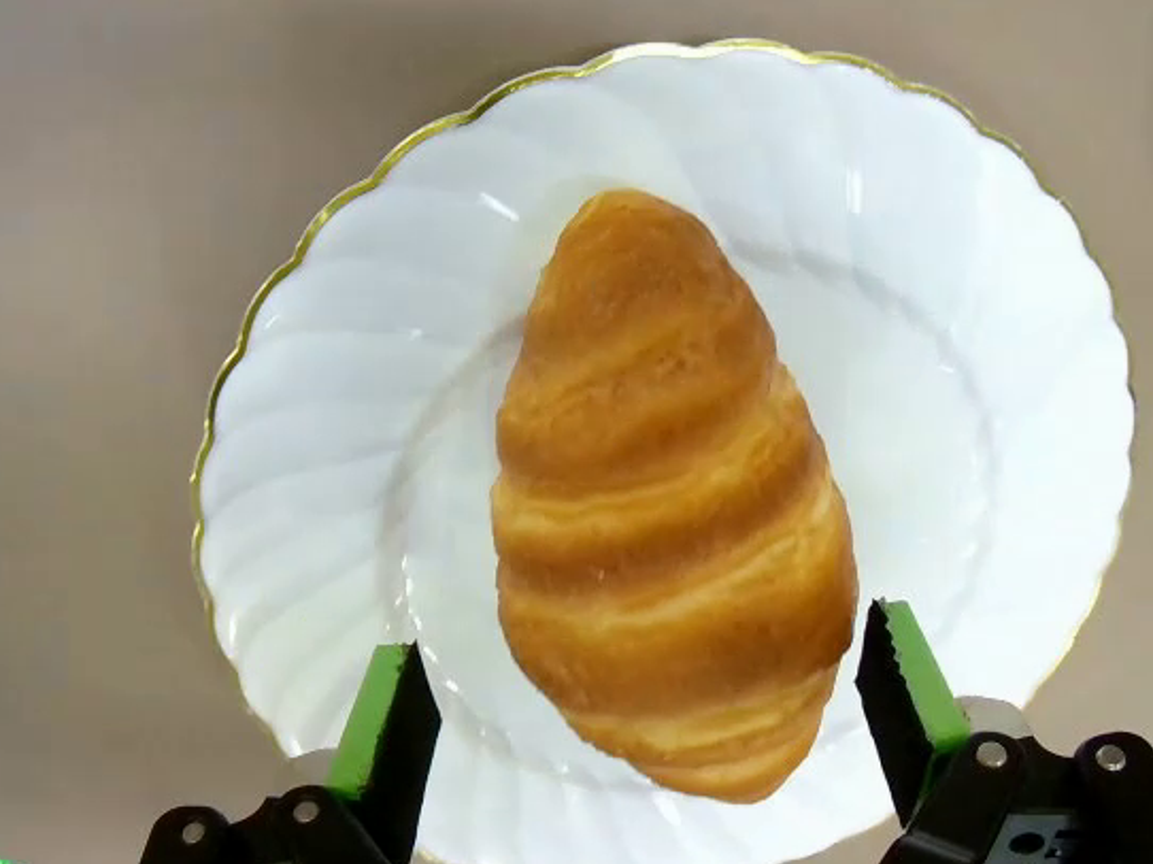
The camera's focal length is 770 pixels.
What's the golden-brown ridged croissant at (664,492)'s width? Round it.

around 6 centimeters

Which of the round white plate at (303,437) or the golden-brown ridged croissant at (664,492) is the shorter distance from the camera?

the golden-brown ridged croissant

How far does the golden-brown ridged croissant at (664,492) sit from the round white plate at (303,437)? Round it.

around 7 centimeters

